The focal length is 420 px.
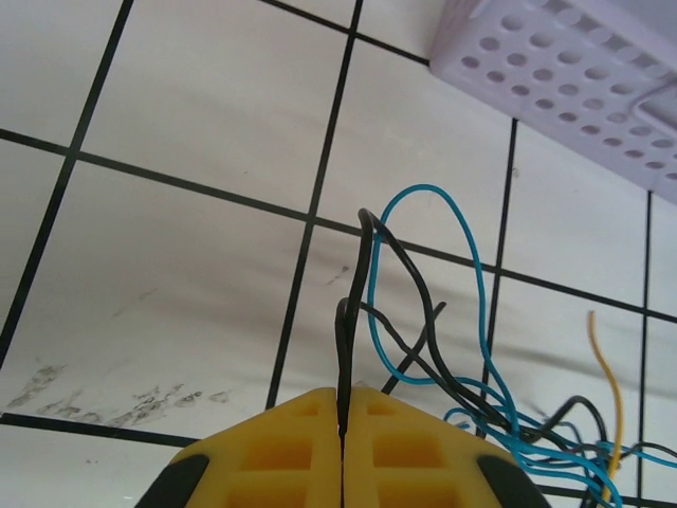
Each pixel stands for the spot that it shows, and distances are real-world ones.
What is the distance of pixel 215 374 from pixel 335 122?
0.126m

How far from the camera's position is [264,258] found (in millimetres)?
180

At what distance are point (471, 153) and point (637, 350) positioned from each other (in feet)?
0.472

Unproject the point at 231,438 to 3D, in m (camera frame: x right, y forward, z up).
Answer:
(-0.018, 0.069, -0.030)

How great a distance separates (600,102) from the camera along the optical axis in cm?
19.2

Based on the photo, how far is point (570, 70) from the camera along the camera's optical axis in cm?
18.0

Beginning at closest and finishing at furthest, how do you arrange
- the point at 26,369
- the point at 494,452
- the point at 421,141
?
the point at 494,452
the point at 26,369
the point at 421,141

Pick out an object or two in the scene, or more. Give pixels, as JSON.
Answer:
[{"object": "cables", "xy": [518, 428]}]

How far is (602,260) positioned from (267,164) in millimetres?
191

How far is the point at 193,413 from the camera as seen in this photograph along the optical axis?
0.536 ft

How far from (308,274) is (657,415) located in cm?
20.9

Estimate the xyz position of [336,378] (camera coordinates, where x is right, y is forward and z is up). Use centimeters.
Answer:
(0.0, 18.1, -5.3)

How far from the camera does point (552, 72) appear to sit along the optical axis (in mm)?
185

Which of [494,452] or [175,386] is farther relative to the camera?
[175,386]

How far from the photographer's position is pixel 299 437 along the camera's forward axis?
7.1 cm

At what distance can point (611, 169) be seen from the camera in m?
0.242

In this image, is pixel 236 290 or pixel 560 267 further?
pixel 560 267

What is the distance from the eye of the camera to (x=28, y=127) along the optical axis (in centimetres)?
16.2
